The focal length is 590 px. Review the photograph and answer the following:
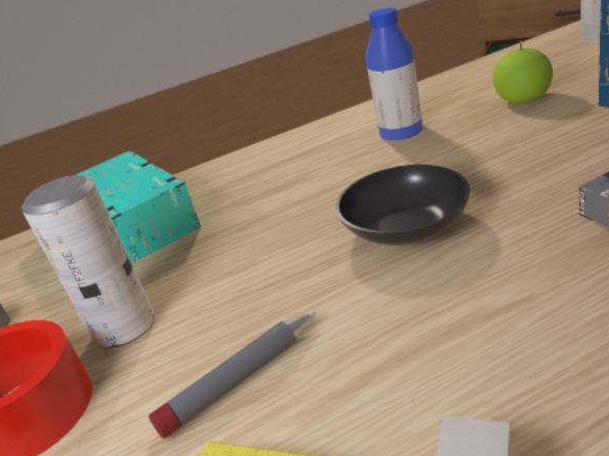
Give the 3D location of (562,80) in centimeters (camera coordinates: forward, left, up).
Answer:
(73.6, -32.2, 18.4)

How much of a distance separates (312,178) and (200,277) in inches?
7.35

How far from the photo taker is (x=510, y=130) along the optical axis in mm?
651

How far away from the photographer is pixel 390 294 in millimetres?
458

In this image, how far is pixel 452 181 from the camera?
0.535 meters

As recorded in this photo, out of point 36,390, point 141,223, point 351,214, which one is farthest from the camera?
point 141,223

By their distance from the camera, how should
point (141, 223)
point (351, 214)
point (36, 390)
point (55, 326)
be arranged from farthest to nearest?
point (141, 223), point (351, 214), point (55, 326), point (36, 390)

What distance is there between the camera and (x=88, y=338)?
501 millimetres

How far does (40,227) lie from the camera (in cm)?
42.0

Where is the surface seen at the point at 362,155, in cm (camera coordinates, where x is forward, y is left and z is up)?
(68.1, -6.7, 8.3)

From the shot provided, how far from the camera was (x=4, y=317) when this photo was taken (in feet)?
1.779

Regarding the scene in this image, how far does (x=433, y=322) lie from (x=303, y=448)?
13.0cm

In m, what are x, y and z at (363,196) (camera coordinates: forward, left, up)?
(0.562, -0.056, 0.030)

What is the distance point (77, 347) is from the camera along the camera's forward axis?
1.618 ft

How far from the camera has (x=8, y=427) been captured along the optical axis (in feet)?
1.256

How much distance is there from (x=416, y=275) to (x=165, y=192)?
0.264 meters

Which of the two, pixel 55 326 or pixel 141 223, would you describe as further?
pixel 141 223

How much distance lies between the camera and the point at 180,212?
604 mm

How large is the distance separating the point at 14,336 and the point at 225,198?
279 mm

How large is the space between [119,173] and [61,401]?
310mm

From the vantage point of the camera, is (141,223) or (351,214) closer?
(351,214)

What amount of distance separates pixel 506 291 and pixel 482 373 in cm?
8.2
